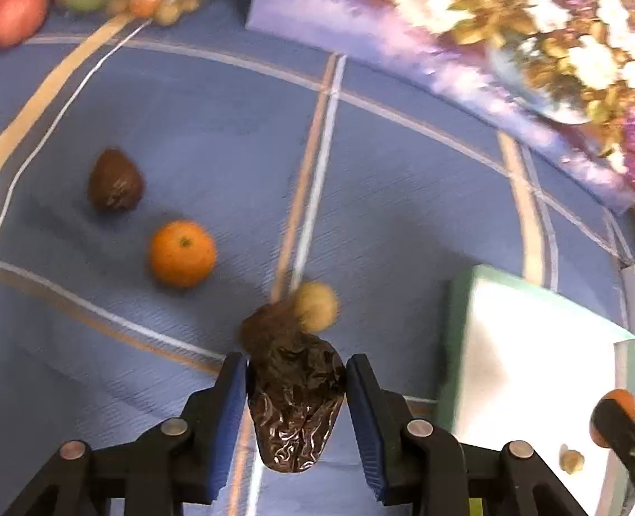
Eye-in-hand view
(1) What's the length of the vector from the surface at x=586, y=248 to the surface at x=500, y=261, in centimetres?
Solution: About 18.8 cm
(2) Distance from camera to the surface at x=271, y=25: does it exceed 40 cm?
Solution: No
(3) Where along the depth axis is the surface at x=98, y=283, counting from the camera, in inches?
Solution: About 6.5 in
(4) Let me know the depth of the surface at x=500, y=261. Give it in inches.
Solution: About 9.9 in
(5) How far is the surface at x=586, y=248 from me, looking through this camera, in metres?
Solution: About 0.321 m
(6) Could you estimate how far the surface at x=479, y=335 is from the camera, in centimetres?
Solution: About 22.5 cm
